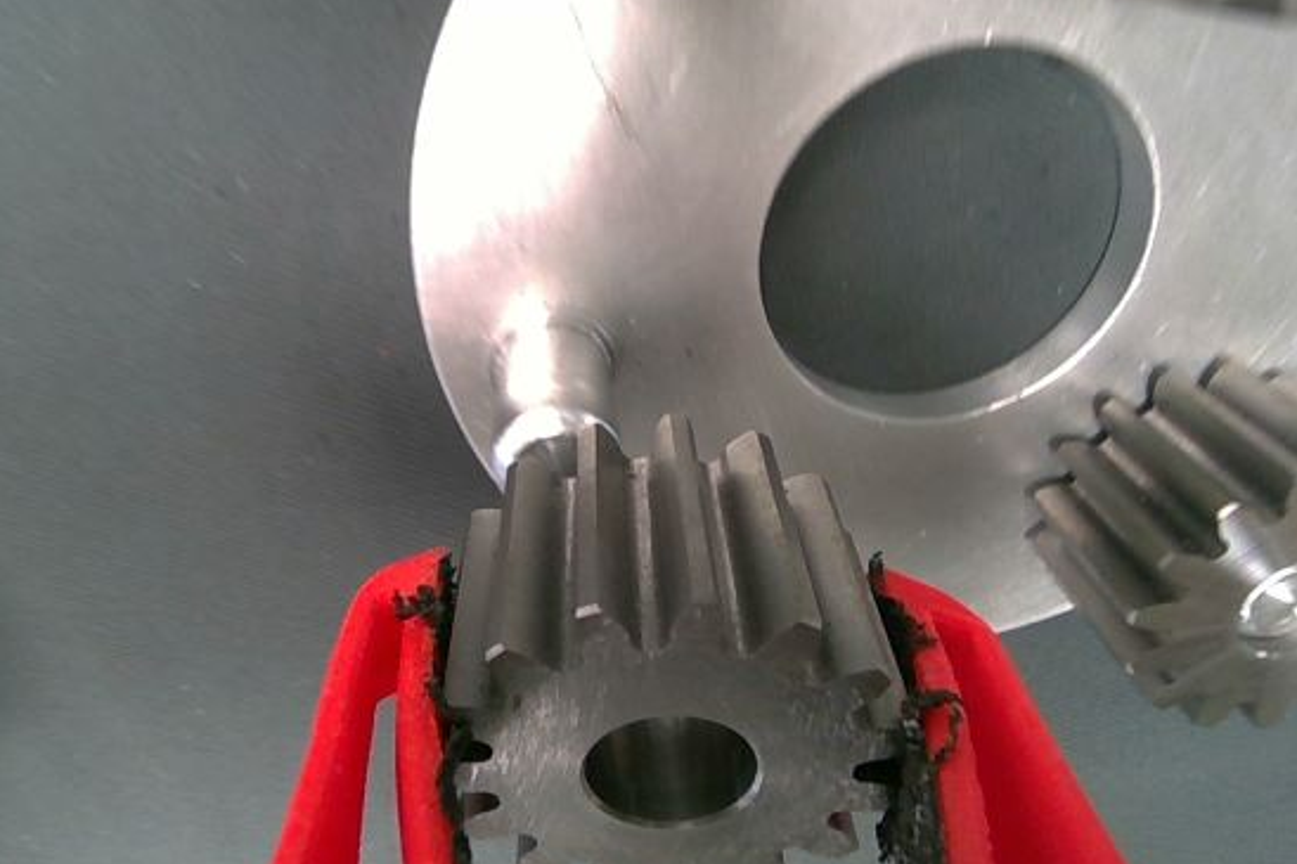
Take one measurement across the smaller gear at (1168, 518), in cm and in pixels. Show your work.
True span ≈ 4.3 cm
Edge pixels: (1168, 372), (1168, 704)
Span in pixels = 704 - 372 = 332 px
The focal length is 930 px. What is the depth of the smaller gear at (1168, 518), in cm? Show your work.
Depth = focal length × true span / span in pixels = 930 × 4.3 / 332 = 12.0 cm
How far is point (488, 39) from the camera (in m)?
0.10
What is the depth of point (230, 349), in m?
0.13
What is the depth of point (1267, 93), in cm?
11.2
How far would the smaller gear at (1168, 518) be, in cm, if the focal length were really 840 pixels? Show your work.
Depth = focal length × true span / span in pixels = 840 × 4.3 / 332 = 10.9 cm
